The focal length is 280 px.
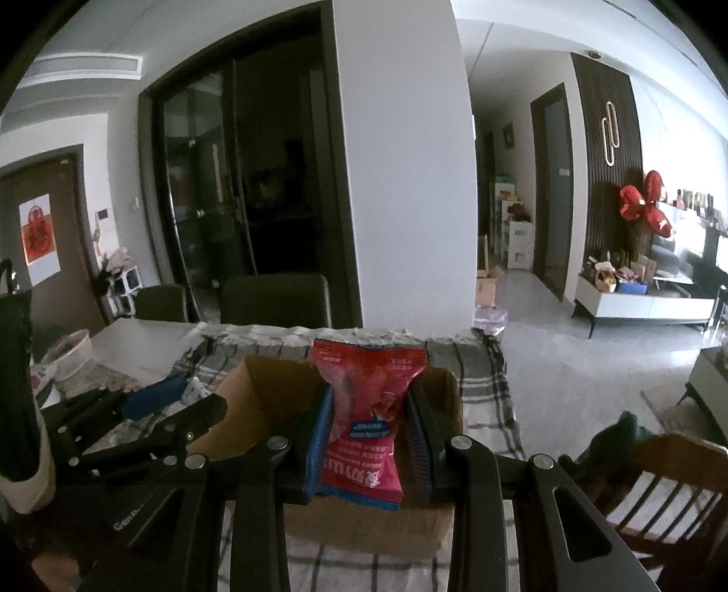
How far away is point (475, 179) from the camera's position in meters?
1.11

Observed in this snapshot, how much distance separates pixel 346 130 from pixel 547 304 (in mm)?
2202

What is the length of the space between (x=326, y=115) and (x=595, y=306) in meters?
2.15

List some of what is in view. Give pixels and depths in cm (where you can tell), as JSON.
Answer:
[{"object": "wooden chair", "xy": [674, 483]}, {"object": "white bowl", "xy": [68, 355]}, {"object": "candy packet", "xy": [196, 390]}, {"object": "red snack bag", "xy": [369, 419], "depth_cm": 11.3}]

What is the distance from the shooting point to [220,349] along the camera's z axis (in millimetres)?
609

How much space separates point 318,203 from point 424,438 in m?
1.60

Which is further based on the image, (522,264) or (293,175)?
(522,264)

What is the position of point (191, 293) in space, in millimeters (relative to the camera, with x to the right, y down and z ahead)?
(-1341, -156, 1824)

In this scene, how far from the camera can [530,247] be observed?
9.647 ft

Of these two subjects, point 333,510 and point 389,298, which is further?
point 389,298

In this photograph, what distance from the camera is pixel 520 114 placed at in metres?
2.51

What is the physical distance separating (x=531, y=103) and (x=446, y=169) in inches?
97.95

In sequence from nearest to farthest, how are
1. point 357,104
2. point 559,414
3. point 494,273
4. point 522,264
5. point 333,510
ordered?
1. point 333,510
2. point 357,104
3. point 559,414
4. point 494,273
5. point 522,264

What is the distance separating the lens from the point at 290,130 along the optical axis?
131.1cm

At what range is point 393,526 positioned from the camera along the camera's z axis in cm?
14.9

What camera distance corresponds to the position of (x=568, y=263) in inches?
84.15

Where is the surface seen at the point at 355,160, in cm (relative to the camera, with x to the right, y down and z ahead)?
(-5.9, -70.8, 116.0)

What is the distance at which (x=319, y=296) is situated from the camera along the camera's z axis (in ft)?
2.34
